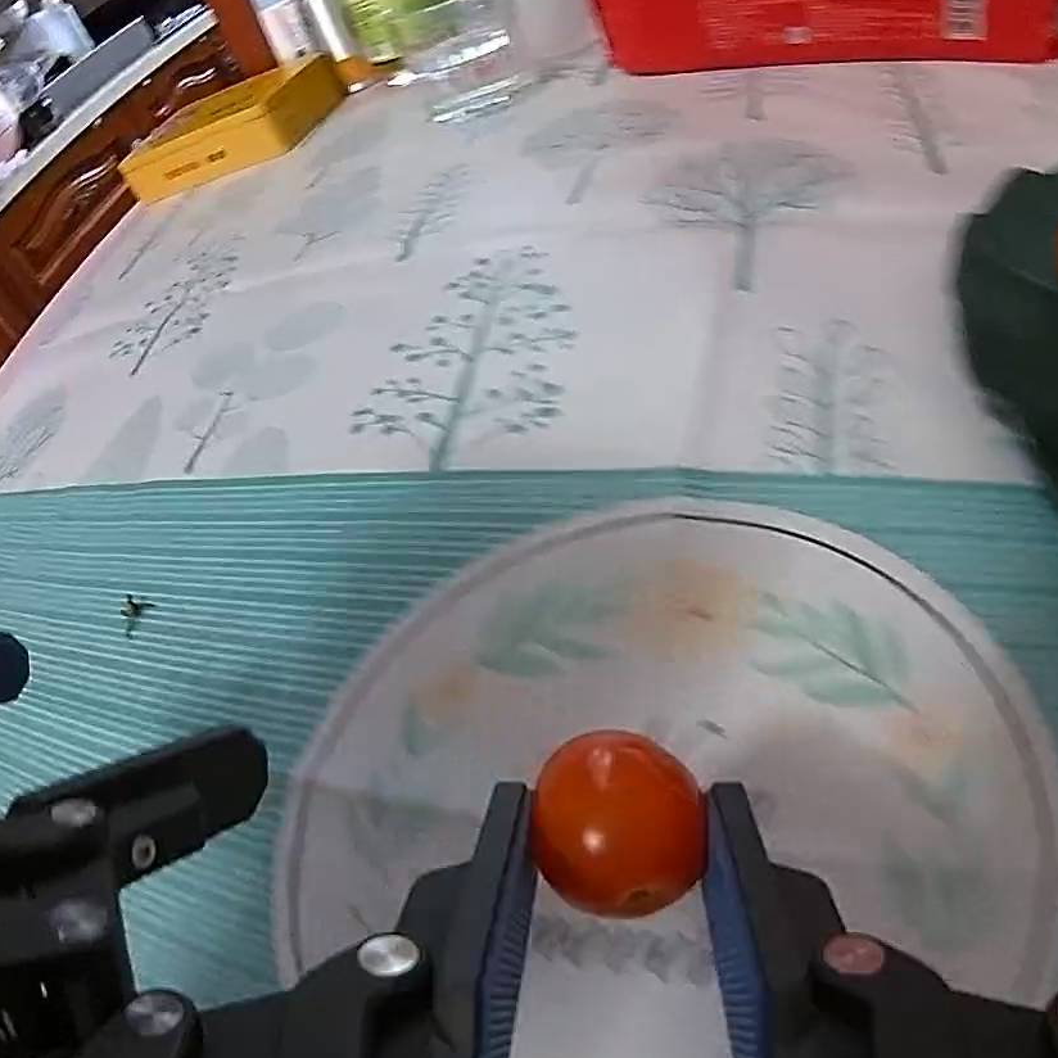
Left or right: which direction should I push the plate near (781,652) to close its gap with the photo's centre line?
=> Left
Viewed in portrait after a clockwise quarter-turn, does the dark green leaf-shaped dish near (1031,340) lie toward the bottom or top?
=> Bottom
